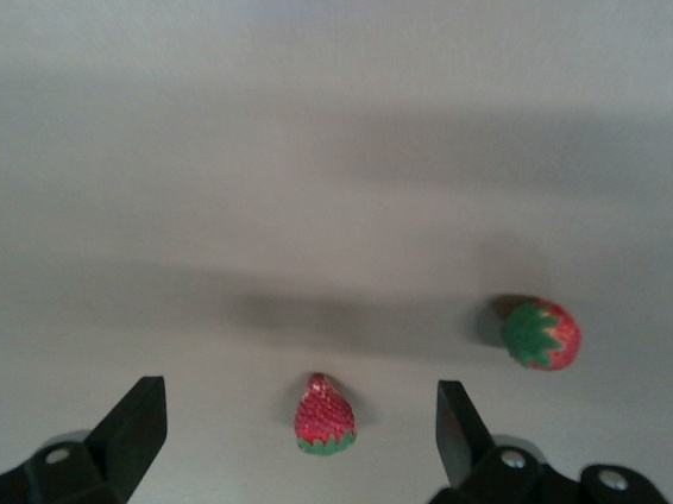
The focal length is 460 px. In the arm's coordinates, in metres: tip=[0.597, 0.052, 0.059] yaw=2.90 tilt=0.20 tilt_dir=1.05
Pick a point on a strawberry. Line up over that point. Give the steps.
Strawberry: at (326, 429)
Where the gripper would land: (319, 306)
Gap right in the image ≈ 0.004 m
Gap up in the image ≈ -0.055 m
Image right, in the arm's axes = (cos(yaw), sin(yaw)) = (cos(2.90), sin(2.90)) = (-0.971, 0.239)
Image up, in the arm's axes = (-sin(yaw), cos(yaw)) = (-0.239, -0.971)
Move = gap right × image right + gap up × image up = 0.004 × (-0.971, 0.239) + (-0.055) × (-0.239, -0.971) = (0.009, 0.054) m
Target = tip + move = (0.597, 0.052) + (0.009, 0.054) = (0.606, 0.106) m
Length of the move = √(0.009² + 0.054²) = 0.055 m
Lined up already (within 0.02 m)? 0.055 ≥ 0.02, so no
